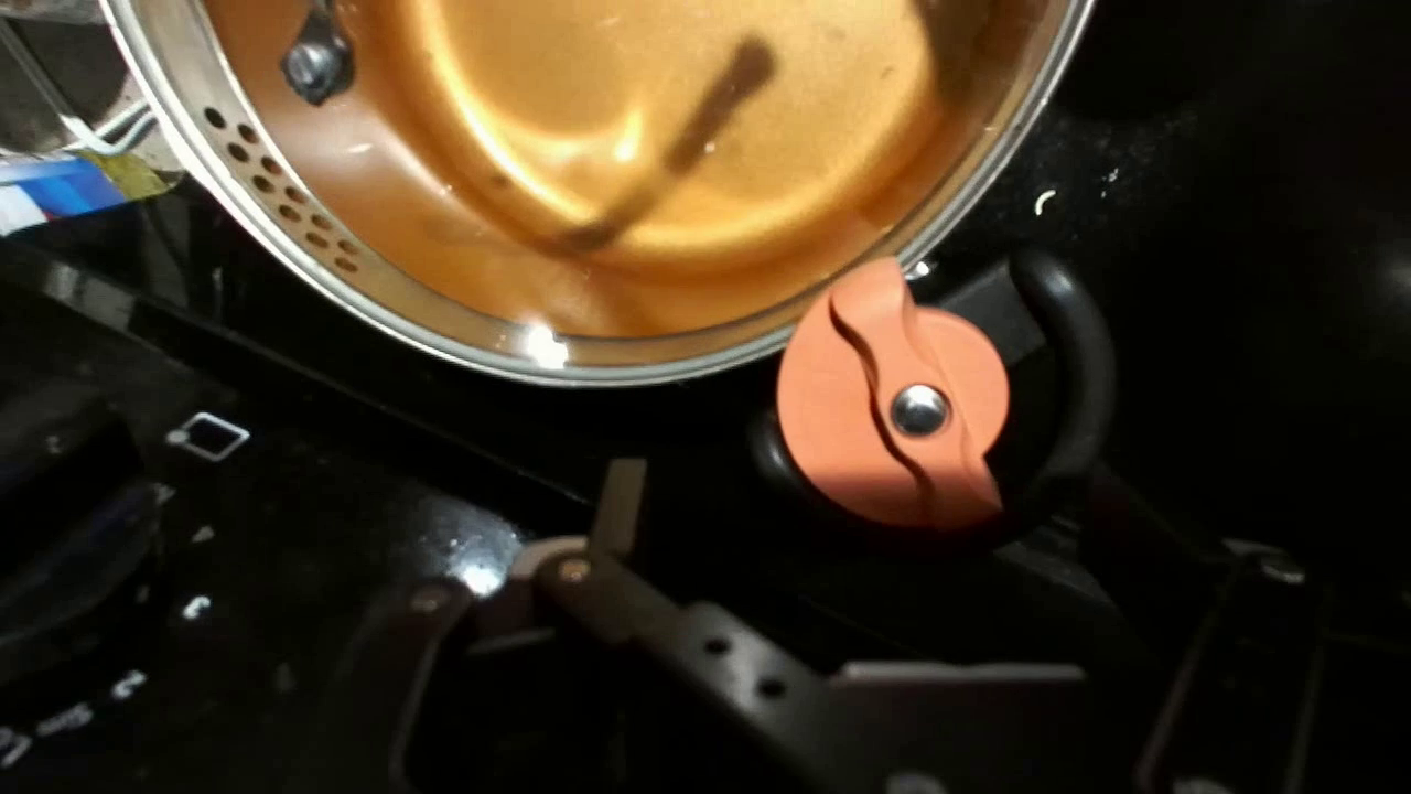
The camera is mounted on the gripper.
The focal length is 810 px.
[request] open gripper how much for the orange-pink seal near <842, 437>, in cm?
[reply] That'd be about 6.0 cm.
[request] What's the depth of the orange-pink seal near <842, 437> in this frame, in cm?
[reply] I'd say 18.4 cm.
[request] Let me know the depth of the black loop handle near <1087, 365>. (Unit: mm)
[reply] I'd estimate 174 mm.
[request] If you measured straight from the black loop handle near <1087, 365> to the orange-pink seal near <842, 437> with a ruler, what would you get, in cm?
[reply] Somewhere around 5.4 cm.
